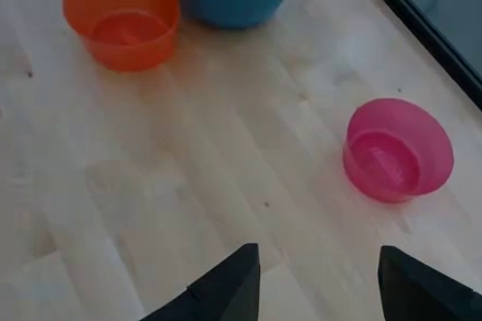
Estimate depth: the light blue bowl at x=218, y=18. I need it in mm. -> Around 421 mm
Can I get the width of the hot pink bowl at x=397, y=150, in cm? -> Around 11.7 cm
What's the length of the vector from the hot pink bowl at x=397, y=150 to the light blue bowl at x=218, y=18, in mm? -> Around 263 mm
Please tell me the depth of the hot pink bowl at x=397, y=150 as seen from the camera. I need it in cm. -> Around 42.4 cm
